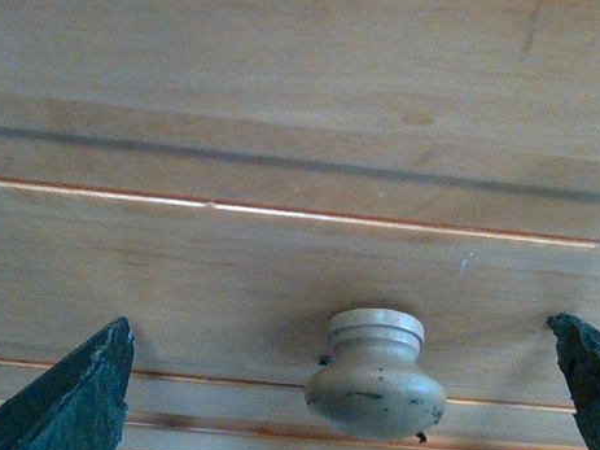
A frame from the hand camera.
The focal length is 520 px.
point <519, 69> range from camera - 2 inches
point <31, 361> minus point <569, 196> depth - 2 inches
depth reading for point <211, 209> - 3 inches
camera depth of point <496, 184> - 3 inches
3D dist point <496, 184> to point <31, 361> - 4 inches
